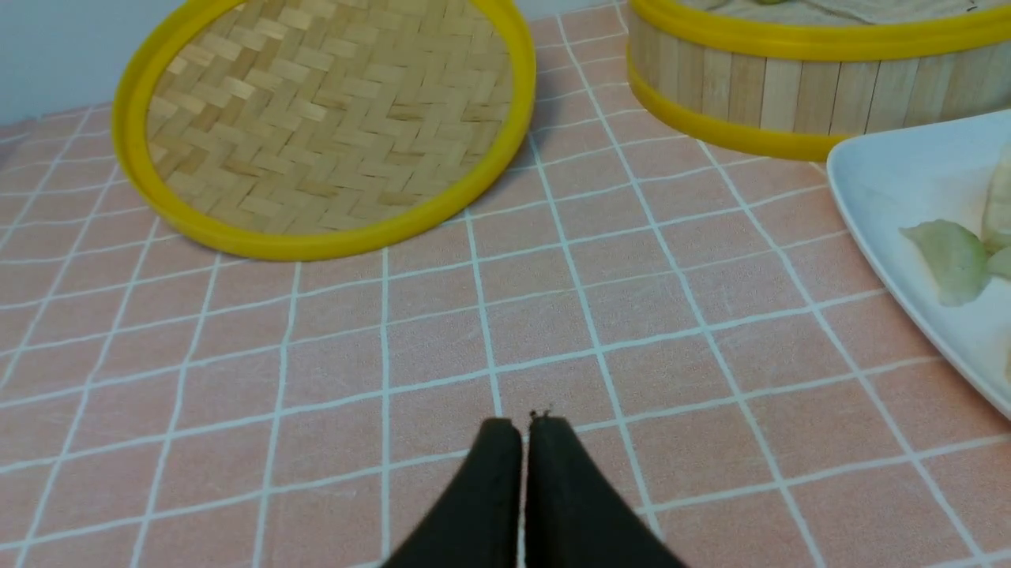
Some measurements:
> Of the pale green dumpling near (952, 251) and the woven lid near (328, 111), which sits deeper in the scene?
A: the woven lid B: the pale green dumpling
A
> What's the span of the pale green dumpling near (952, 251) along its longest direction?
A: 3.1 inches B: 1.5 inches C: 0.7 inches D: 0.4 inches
B
